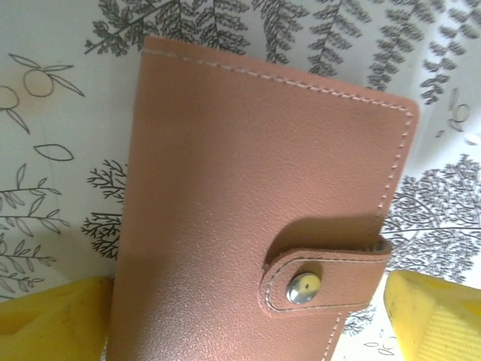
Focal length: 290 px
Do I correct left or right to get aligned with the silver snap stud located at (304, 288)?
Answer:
right
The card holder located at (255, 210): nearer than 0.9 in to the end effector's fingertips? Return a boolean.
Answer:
false
